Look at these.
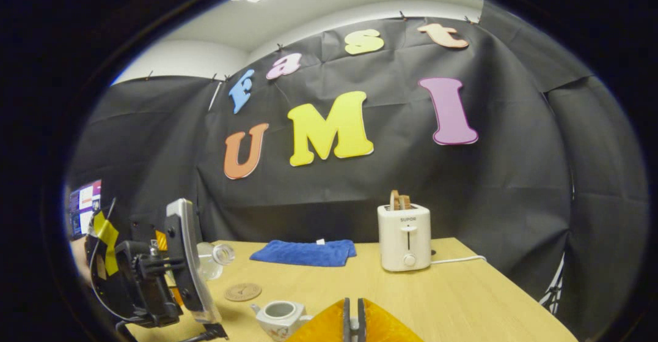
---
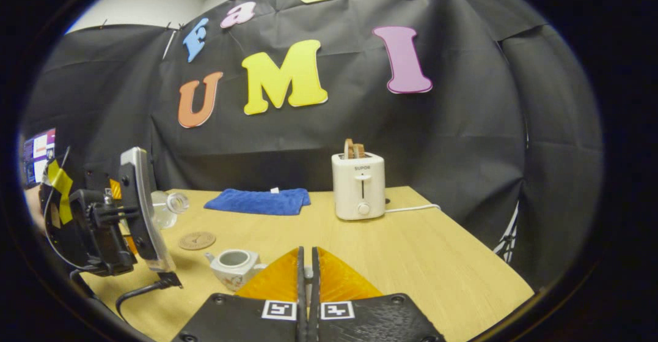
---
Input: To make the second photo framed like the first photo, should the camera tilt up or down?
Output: up
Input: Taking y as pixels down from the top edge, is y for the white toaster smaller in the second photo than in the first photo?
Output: yes
